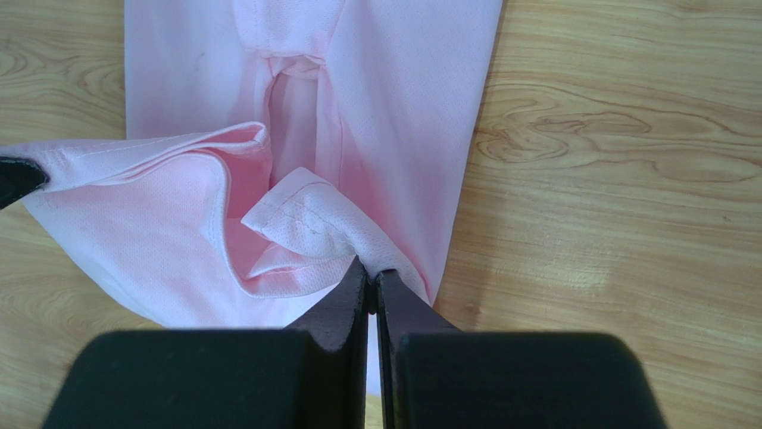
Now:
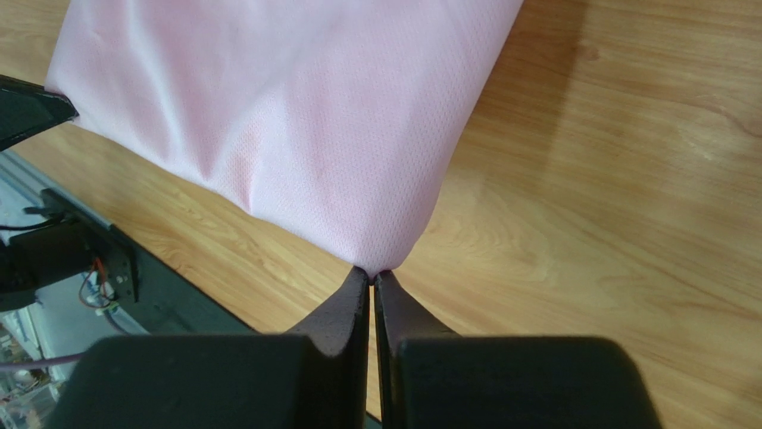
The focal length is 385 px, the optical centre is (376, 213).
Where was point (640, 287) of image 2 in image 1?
out of view
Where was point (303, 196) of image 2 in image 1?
out of view
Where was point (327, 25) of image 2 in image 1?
hidden
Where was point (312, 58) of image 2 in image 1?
hidden
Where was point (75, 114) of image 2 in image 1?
moved
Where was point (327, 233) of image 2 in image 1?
out of view
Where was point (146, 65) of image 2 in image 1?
hidden
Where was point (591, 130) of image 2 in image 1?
hidden
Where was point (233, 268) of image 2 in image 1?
out of view
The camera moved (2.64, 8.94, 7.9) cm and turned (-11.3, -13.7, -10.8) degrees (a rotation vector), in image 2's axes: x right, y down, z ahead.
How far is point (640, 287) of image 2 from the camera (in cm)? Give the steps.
In image 1: out of view, so can't triangulate
Depth by eye ≈ 15.9 cm
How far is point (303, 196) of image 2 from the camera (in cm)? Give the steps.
In image 1: out of view, so can't triangulate
Depth by eye ≈ 13.9 cm
